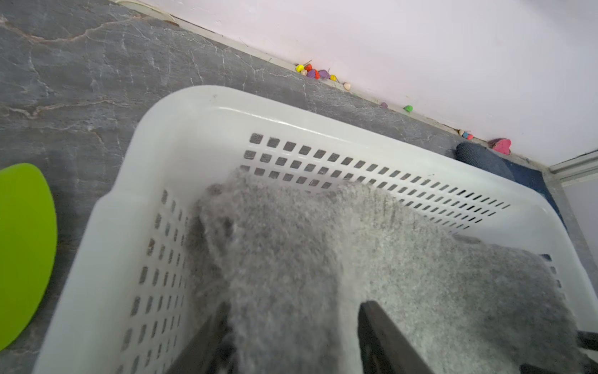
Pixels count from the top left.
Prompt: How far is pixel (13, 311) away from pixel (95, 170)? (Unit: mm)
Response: 88 mm

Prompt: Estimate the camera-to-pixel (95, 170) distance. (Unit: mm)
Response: 175 mm

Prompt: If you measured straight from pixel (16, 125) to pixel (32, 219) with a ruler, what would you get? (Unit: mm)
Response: 72 mm

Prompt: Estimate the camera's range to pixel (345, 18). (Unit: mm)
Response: 276 mm

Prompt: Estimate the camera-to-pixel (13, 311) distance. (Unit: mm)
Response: 133 mm

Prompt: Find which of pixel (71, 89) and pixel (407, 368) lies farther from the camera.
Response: pixel (71, 89)

